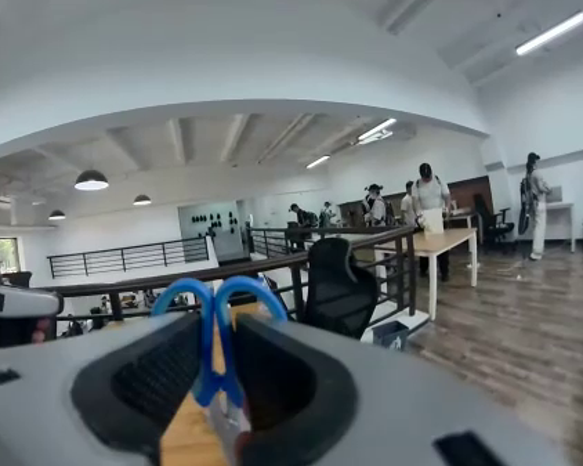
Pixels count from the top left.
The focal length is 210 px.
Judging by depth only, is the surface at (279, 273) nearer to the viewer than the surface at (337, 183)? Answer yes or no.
Yes.
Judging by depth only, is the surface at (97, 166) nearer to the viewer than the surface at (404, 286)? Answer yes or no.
No.
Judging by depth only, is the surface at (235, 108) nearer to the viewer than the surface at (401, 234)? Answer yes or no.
Yes.
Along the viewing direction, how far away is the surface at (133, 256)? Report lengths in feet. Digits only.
15.8
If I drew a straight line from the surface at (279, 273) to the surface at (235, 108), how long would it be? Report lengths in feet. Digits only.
12.7
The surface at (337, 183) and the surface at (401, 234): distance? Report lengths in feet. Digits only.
15.3
